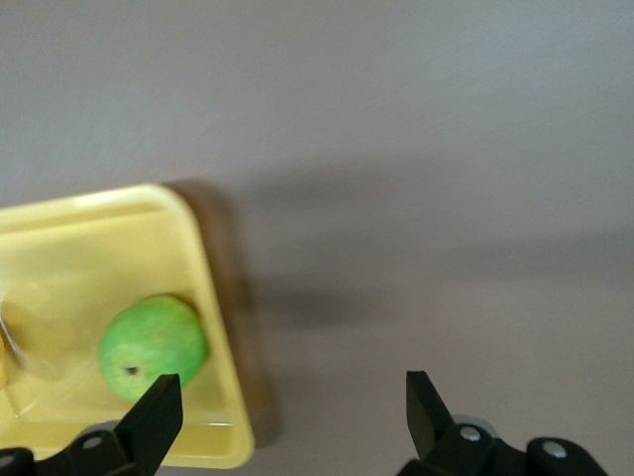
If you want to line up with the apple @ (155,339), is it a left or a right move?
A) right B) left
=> B) left
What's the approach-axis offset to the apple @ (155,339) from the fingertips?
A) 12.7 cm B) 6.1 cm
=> A) 12.7 cm
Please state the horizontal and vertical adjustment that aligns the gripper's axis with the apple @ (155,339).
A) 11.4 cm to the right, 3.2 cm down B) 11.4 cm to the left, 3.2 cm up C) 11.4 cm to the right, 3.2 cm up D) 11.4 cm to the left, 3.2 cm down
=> D) 11.4 cm to the left, 3.2 cm down
